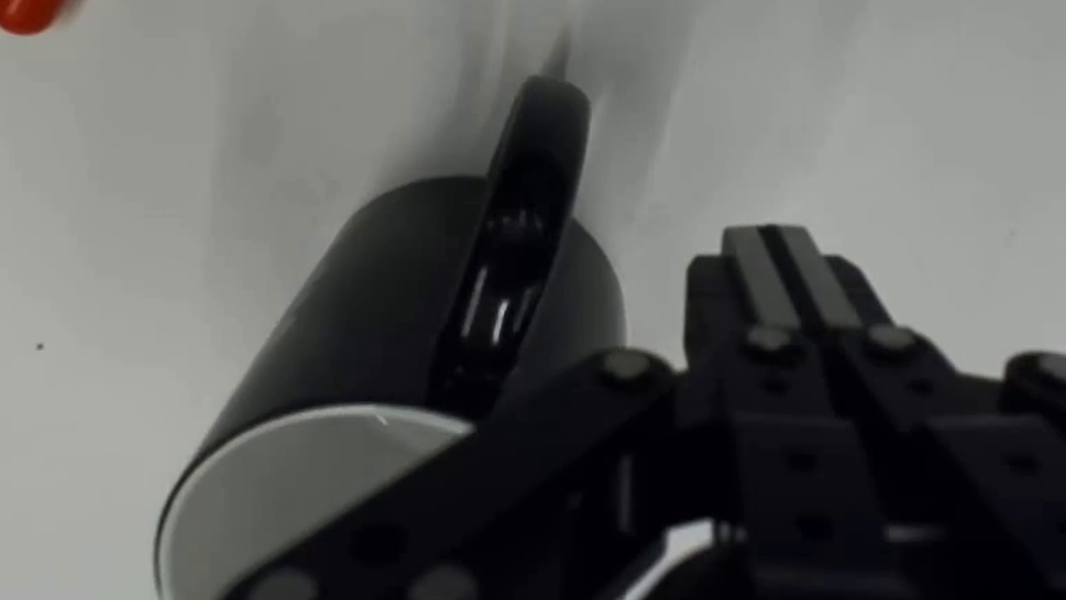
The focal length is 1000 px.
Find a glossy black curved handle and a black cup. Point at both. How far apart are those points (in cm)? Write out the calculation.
Glossy black curved handle: pixel (506, 226), depth ≈ 17.4 cm
Black cup: pixel (456, 302), depth ≈ 17.3 cm
Difference across the image ≈ 1.5 cm
Depth difference = 17.4 - 17.3 = 0.1 cm
Total distance = sqrt(difference across the image^2 + depth difference^2) = sqrt(1.5^2 + 0.1^2) = 1.5 cm
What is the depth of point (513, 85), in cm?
24.3
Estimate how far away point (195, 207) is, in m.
0.260
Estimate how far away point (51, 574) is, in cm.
30.8
